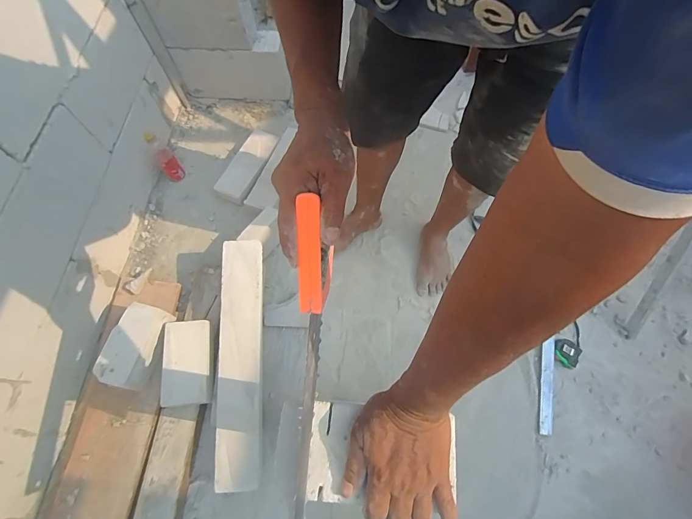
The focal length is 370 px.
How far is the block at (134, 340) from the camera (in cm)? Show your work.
Endpoints: (151, 306), (114, 386)
Physical size ~ 22.1 cm
Size in pixels = sqrt((151 - 114)**2 + (386 - 306)**2) = 88 px
Depth = focal length * physical size / size in pixels = 370 * 22.1 / 88 = 92.9 cm
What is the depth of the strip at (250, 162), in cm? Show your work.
Endpoints: (267, 132), (226, 198)
Physical size ~ 26.0 cm
Size in pixels = sqrt((267 - 226)**2 + (198 - 132)**2) = 78 px
Depth = focal length * physical size / size in pixels = 370 * 26.0 / 78 = 123.3 cm
